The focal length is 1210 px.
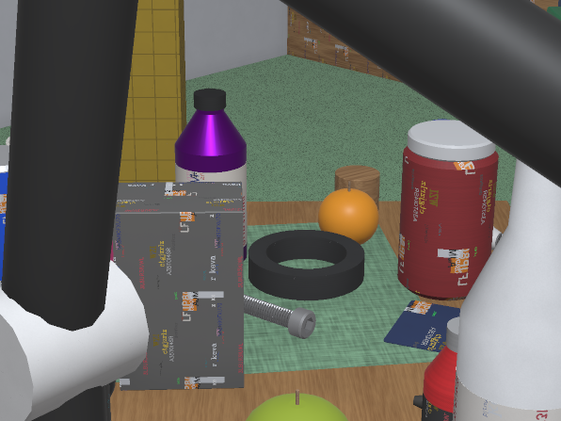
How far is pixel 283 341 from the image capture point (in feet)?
3.343

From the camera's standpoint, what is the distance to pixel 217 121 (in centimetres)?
111.8

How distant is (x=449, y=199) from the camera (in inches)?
41.34

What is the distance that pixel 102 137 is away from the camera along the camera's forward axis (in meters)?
0.605

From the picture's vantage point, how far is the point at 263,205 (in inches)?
51.53

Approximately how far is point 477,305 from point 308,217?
0.647m

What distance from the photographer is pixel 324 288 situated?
1089 millimetres

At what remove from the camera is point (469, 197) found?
1051mm

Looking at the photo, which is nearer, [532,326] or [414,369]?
[532,326]

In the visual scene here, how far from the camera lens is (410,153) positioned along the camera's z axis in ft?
3.501

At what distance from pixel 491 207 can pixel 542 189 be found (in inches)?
18.45

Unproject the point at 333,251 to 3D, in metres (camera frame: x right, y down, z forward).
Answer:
(0.051, 0.040, 1.163)

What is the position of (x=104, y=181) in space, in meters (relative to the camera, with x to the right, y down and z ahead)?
(-0.090, -0.015, 0.621)

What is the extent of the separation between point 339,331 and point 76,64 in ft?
1.681

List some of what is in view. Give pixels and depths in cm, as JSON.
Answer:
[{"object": "card", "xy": [423, 326], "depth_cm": 104.4}, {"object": "bolt", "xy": [281, 316], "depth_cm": 102.5}, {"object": "box", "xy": [184, 281], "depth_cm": 90.9}]

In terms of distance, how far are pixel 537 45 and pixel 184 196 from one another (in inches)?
18.68
